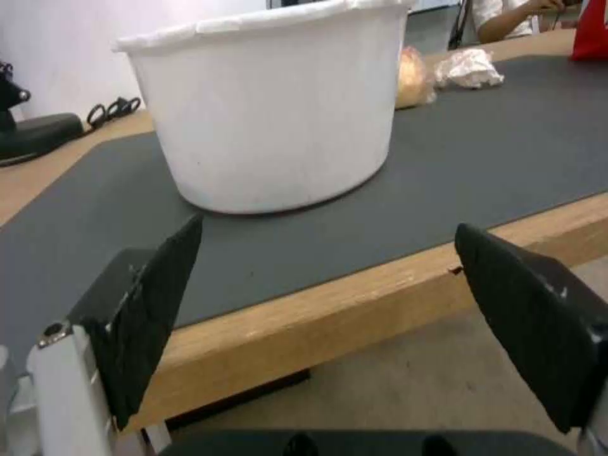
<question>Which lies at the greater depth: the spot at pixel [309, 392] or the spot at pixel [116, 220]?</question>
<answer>spot at pixel [309, 392]</answer>
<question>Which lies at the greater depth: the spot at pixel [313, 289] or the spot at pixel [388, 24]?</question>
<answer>spot at pixel [388, 24]</answer>
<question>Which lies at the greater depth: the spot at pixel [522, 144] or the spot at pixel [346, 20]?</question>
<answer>spot at pixel [522, 144]</answer>
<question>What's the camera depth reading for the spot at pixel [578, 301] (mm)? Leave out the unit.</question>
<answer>79</answer>
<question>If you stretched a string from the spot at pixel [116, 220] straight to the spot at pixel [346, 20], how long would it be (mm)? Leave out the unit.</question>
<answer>204</answer>
